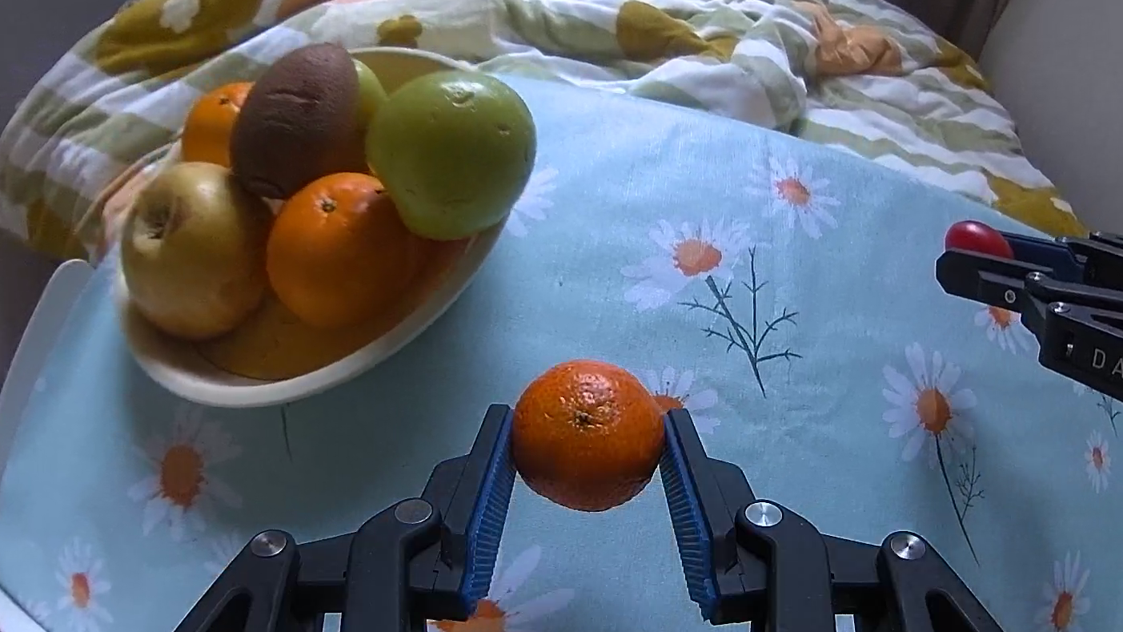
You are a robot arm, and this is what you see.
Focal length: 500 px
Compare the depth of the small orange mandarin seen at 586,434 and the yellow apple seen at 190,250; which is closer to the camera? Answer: the small orange mandarin
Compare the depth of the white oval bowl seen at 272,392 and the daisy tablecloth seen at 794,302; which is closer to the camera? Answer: the white oval bowl
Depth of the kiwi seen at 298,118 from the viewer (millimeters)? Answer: 145 mm
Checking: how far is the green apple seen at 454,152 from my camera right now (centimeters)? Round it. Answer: 13 cm
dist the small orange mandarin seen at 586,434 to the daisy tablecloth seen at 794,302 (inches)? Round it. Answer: 5 in
